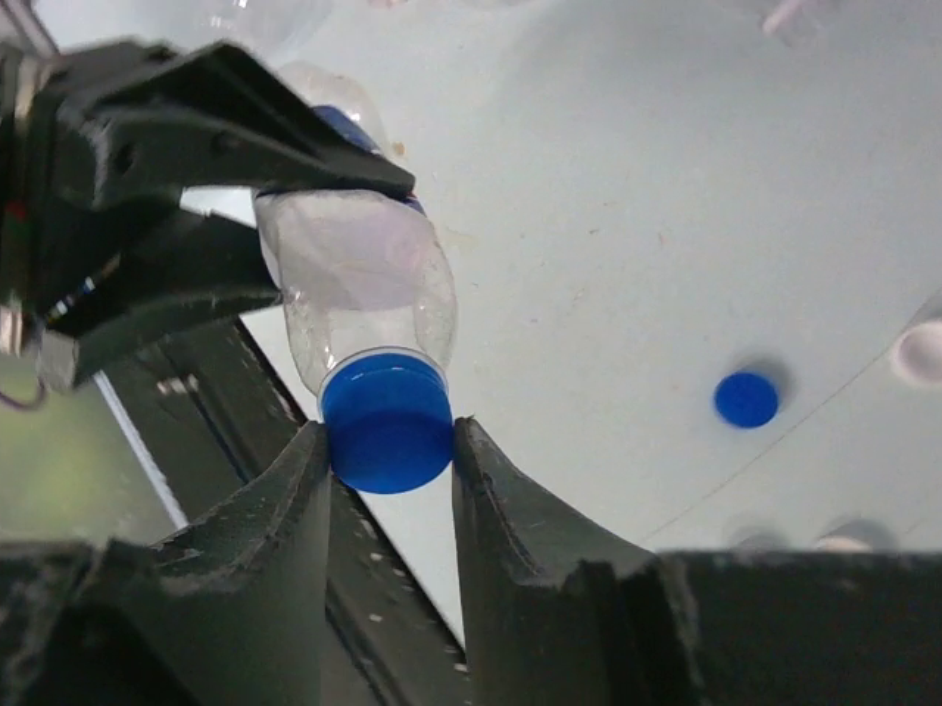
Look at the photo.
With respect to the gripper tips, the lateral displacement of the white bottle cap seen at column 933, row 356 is 26.0 centimeters to the right.
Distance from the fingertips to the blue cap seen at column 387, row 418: 1.7 centimeters.
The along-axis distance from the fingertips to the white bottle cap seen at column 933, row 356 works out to 10.9 centimeters.
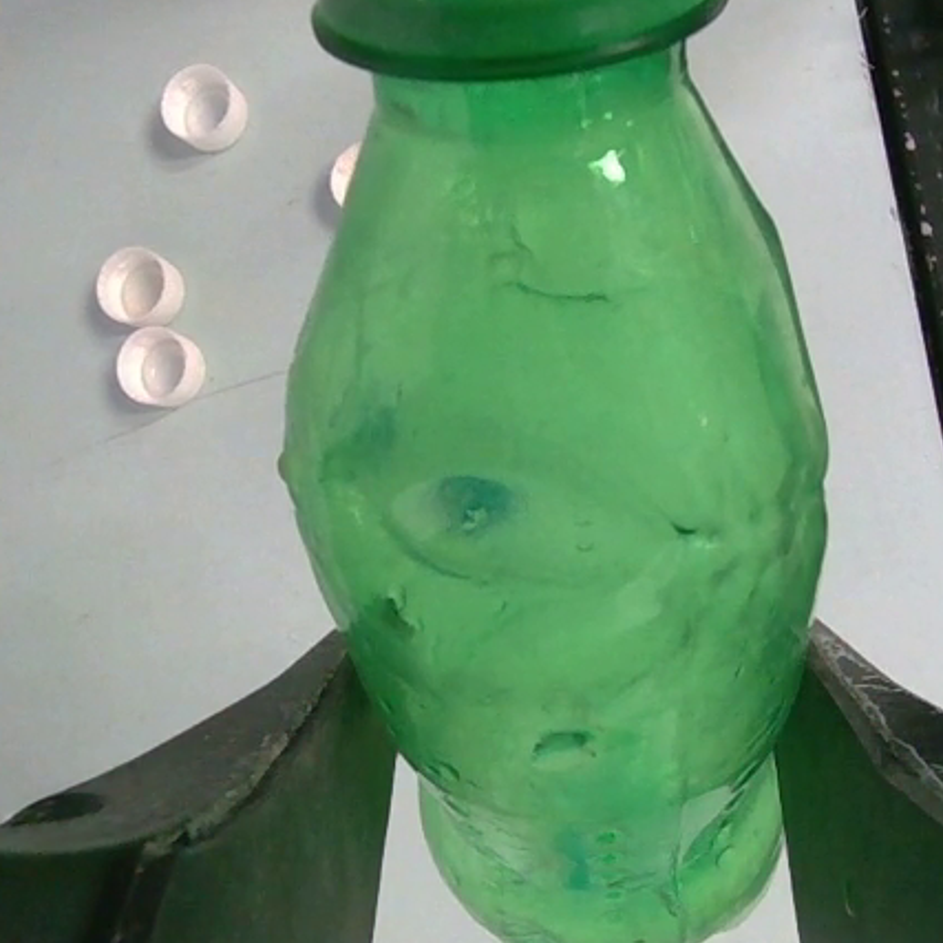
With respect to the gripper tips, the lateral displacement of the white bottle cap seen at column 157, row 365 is 17.9 centimeters to the left.
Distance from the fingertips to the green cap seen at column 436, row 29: 9.8 centimeters.
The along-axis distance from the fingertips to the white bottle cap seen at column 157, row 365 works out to 20.8 centimeters.
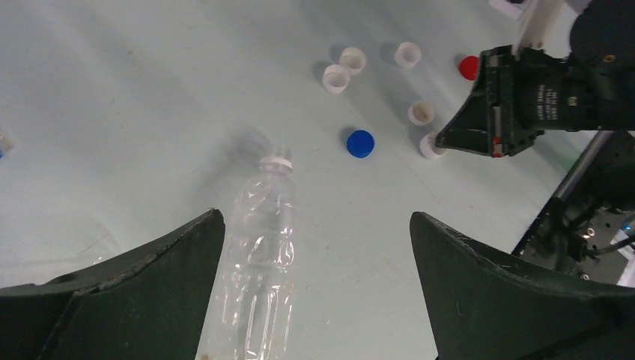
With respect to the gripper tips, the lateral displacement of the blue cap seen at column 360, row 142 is 4.9 centimeters to the right.
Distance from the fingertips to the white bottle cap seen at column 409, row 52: 34.2 centimeters.
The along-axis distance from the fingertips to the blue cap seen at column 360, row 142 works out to 18.0 centimeters.
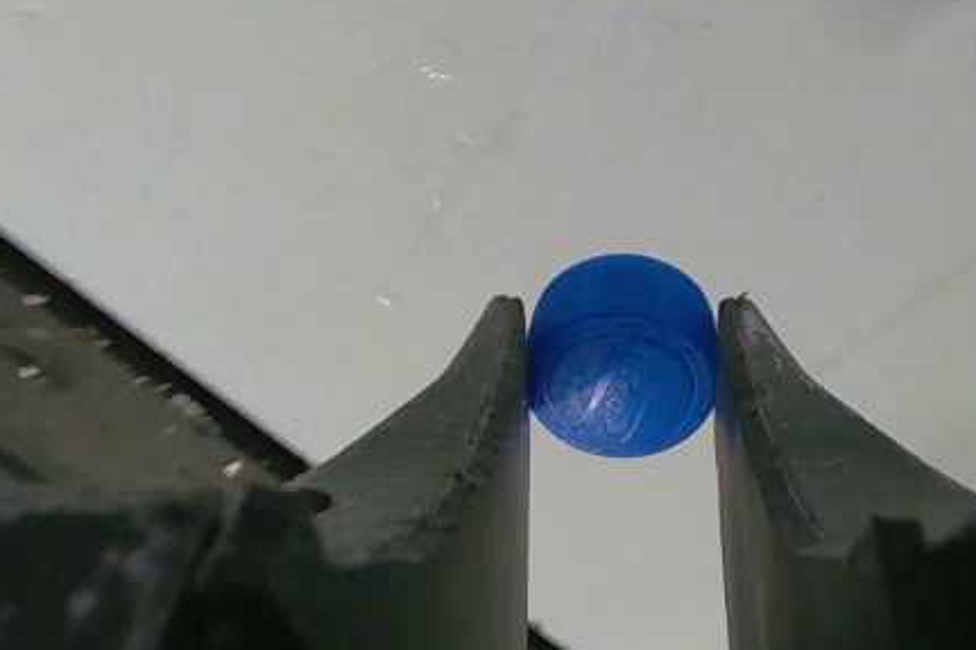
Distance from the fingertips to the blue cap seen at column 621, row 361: 1.8 centimeters.
